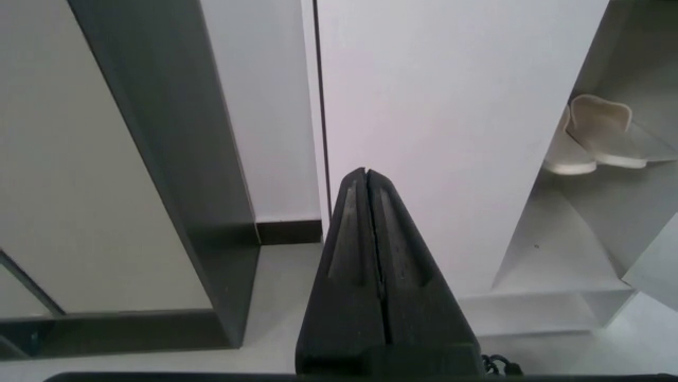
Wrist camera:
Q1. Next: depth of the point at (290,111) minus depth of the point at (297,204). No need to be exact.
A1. -163 mm

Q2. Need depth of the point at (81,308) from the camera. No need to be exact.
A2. 621 mm

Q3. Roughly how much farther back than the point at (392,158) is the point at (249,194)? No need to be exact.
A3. 423 mm

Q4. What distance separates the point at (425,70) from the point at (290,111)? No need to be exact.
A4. 402 mm

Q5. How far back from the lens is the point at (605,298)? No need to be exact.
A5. 691 mm

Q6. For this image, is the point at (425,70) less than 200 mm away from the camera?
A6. no

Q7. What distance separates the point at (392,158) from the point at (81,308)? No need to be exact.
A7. 605 mm

